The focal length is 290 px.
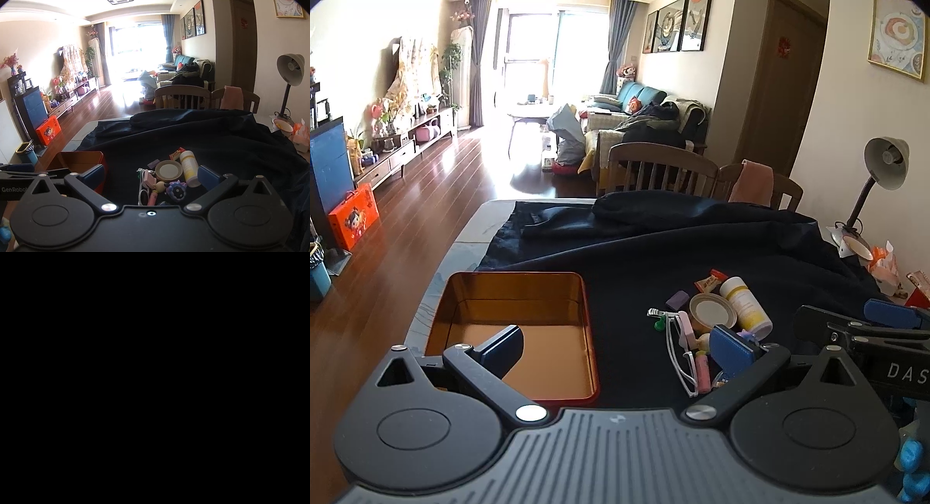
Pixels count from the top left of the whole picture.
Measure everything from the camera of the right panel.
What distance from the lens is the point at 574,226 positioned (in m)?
0.565

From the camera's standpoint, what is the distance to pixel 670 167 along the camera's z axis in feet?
3.824

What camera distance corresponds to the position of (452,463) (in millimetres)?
37

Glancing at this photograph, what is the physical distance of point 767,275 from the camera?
0.512m

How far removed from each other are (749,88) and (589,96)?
297.5 cm

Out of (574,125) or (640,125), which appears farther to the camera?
(574,125)

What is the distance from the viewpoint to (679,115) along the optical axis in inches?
79.02

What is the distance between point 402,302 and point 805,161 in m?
2.171

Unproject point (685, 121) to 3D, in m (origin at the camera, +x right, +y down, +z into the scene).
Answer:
(0.521, -1.041, 1.989)

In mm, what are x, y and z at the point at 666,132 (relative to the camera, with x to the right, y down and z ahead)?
(355, -905, 1917)

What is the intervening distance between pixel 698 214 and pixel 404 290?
5.138ft

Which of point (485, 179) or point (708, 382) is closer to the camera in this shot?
point (708, 382)

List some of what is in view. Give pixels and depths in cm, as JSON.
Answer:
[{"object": "tin", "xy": [554, 355], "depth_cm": 34.6}]

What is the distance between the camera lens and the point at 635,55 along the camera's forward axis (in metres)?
3.839

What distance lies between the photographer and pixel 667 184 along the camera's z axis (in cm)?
121.9

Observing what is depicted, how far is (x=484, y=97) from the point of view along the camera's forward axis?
12.111ft

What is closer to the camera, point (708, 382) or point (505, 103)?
point (708, 382)

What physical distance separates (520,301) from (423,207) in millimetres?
2233
